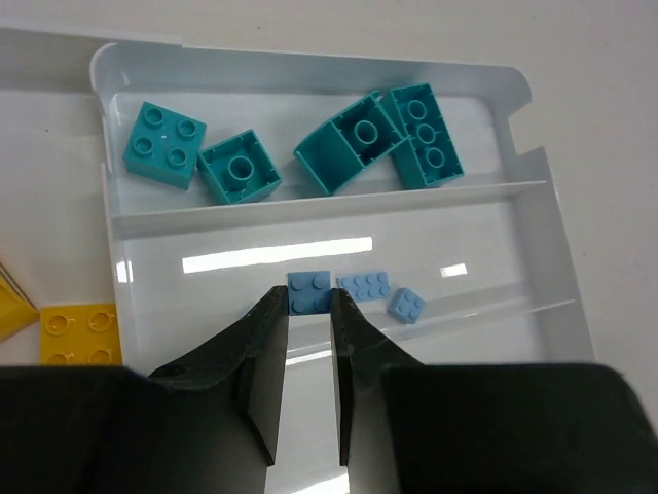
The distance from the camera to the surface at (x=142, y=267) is 20.1 centimeters.
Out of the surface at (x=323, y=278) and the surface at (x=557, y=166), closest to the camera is the surface at (x=323, y=278).
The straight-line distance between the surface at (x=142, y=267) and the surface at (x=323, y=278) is 10.6 centimeters.
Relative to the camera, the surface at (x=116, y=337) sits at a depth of 17.5 centimeters.
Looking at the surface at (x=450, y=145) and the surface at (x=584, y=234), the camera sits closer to the surface at (x=450, y=145).
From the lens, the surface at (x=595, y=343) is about 30.2 centimeters away.
